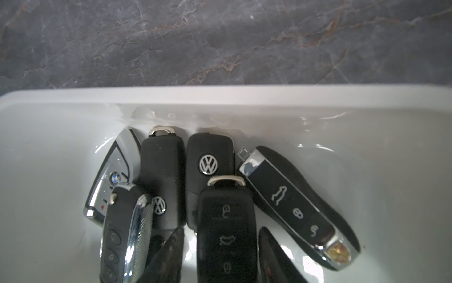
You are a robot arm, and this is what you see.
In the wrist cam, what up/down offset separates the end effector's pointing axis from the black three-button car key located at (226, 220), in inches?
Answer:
Up 0.6 in
